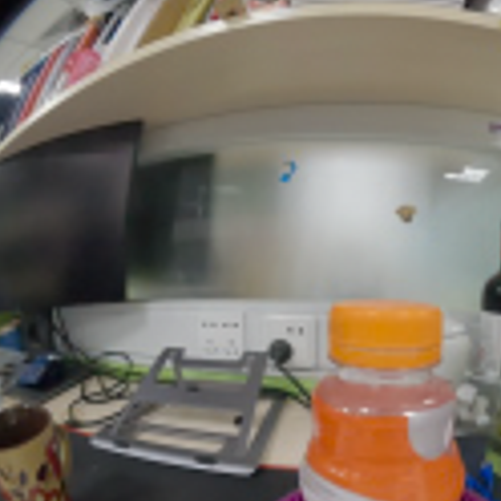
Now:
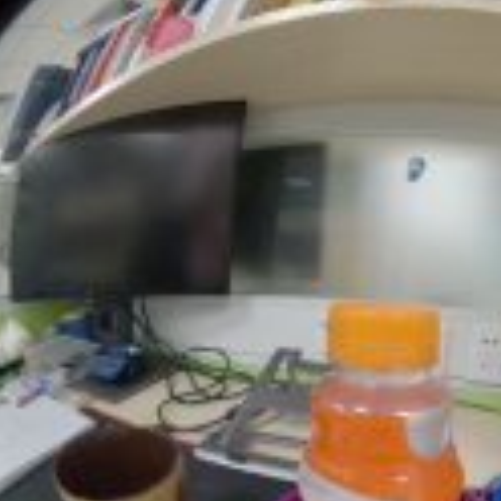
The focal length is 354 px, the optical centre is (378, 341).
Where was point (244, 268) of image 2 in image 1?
[143, 276]
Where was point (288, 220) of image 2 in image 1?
[182, 229]
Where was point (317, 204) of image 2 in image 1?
[207, 212]
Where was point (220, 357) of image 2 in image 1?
[124, 361]
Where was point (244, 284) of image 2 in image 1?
[143, 291]
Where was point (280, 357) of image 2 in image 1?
[166, 356]
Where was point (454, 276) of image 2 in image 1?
[325, 271]
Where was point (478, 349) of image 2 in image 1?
hidden
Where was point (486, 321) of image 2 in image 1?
hidden
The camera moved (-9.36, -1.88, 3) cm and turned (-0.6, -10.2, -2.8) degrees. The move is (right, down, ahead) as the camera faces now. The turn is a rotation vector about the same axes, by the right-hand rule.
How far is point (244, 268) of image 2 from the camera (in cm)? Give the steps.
Same point in image 1: (143, 276)
Lens distortion: too large to triangulate
Depth ≈ 56.2 cm
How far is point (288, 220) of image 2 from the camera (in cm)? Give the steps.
Same point in image 1: (182, 229)
Lens distortion: too large to triangulate
Depth ≈ 53.2 cm
